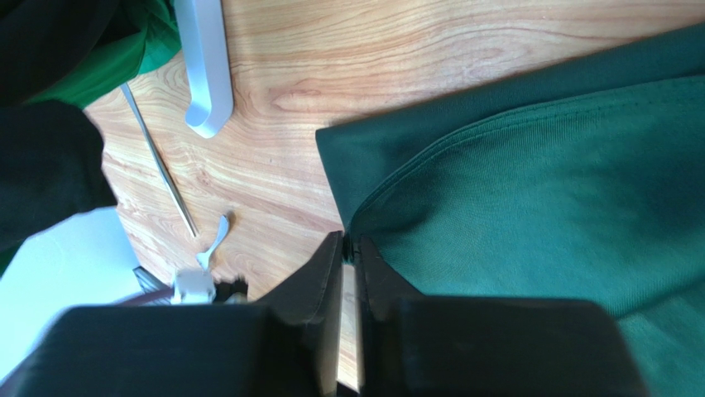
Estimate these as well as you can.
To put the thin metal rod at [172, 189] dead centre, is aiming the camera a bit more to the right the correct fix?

No.

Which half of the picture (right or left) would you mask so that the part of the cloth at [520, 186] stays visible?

Left.

